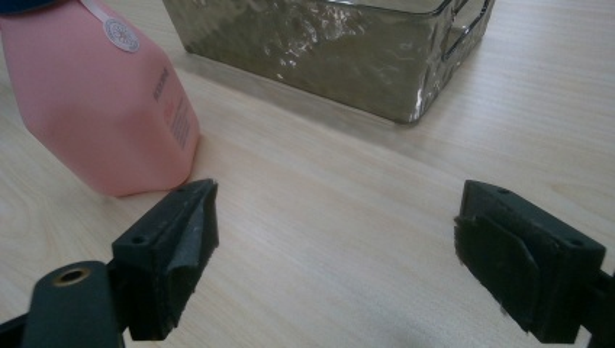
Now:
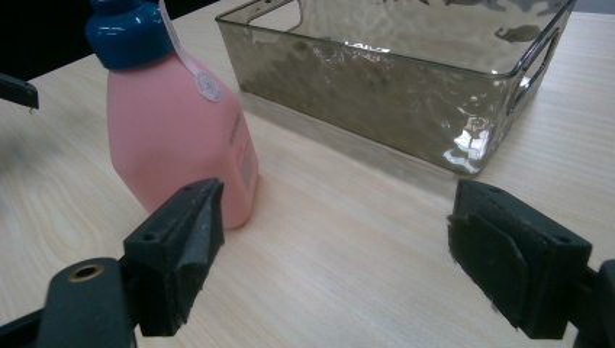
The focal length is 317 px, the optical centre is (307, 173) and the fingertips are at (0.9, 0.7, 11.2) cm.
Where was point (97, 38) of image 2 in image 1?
out of view
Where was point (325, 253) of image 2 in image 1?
[265, 207]
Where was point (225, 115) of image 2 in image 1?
[146, 67]
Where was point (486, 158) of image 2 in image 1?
[424, 106]
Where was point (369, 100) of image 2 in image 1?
[307, 52]
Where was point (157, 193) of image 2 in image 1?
[82, 156]
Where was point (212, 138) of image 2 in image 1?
[131, 91]
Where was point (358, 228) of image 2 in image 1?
[298, 181]
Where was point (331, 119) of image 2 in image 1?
[275, 76]
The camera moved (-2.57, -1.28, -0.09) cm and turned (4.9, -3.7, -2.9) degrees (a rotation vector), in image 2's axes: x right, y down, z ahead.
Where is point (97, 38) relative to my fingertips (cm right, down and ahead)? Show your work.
Same point in image 1: out of view, so can't triangulate
Estimated depth ≈ 13.7 cm
Right of the camera = (x - centre x) * depth / focal length = (97 - 307) * 13.7 / 317 = -9.1 cm
Down from the camera = (y - centre y) * depth / focal length = (38 - 173) * 13.7 / 317 = -5.8 cm
From the fingertips = (right, down, depth) - fingertips = (-9.1, -5.8, 13.7) - (0.9, 0.7, 11.2) = (-10.0, -6.5, 2.5) cm
Between the fingers? no
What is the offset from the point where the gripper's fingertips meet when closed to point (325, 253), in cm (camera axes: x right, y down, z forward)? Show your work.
Same point in image 1: (265, 207)
Lens distortion: small
Without the rotation = (265, 207) rotated by (-4.9, 3.7, 2.9) degrees = (283, 233)
Parallax in x = 283 - 325 = -42 px
Pixels from centre = 283 - 307 = -24 px
Depth = (focal length * move right - pixels from centre * move ahead) / parallax = (317 * (-2.57) - (-24) * (-0.09)) / (-42) = (-814.69 - 2.16) / (-42) = -816.85 / (-42) = 19.4 cm
Right of the camera = (x - centre x) * depth / focal length = (325 - 307) * 19.4 / 317 = 1.1 cm
Down from the camera = (y - centre y) * depth / focal length = (253 - 173) * 19.4 / 317 = 4.9 cm
From the fingertips = (right, down, depth) - fingertips = (1.1, 4.9, 19.4) - (0.9, 0.7, 11.2) = (0.2, 4.2, 8.2) cm
Between the fingers? no
